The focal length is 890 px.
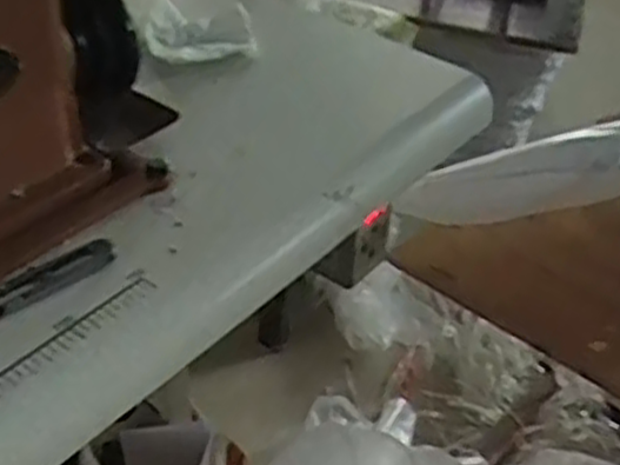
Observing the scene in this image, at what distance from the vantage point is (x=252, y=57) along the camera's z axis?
0.687m

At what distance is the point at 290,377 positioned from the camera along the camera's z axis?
148.7 cm

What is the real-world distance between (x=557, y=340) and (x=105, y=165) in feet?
1.376

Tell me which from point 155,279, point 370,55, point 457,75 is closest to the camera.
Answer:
point 155,279

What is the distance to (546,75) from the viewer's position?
1.908 m

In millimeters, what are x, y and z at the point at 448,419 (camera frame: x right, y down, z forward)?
(205, 276, 1301)

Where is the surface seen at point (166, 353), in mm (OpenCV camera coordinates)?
(-76, 65, 474)

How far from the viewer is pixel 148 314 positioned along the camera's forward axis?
47.5 centimetres

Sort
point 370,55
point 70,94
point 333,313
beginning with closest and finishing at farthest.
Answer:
point 70,94, point 370,55, point 333,313

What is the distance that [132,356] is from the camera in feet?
1.520

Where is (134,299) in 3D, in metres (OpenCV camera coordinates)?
(-0.094, 0.036, 0.478)

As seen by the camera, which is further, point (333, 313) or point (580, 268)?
point (333, 313)

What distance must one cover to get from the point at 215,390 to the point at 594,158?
92.2 cm

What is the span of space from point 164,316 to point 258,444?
108.8 centimetres

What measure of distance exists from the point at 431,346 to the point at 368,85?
74.2 cm

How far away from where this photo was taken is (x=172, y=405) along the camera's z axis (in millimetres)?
1017

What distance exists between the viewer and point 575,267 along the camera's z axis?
85.0 centimetres

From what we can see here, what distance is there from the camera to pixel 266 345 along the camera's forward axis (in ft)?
4.776

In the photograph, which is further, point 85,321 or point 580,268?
point 580,268

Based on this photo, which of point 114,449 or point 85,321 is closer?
point 85,321

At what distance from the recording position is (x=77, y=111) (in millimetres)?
556

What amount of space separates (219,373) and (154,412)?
0.475 m

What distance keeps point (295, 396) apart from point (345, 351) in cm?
11.3
